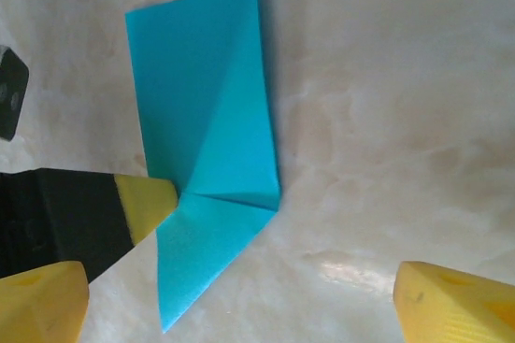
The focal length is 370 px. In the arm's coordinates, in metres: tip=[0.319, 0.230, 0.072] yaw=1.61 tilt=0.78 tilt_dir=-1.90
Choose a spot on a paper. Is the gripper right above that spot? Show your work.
Paper: pixel (194, 44)
Spot straight below the gripper: (353, 211)
Offset right in the image: about -0.085 m
Offset up in the image: about 0.064 m
Image right, in the arm's axes = (cos(yaw), sin(yaw)) = (cos(1.61), sin(1.61)) = (-0.039, 0.999)
Image up, in the arm's axes = (-sin(yaw), cos(yaw)) = (-0.999, -0.039)
Move = offset right * image right + offset up * image up = -0.085 * (-0.039, 0.999) + 0.064 * (-0.999, -0.039) = (-0.061, -0.087) m
Target = tip + move = (0.319, 0.230) + (-0.061, -0.087) = (0.258, 0.143) m
Distance to move = sqrt((-0.061)^2 + (-0.087)^2) = 0.106 m
Lined up (within 0.02 m)? 0.106 >= 0.02, so no
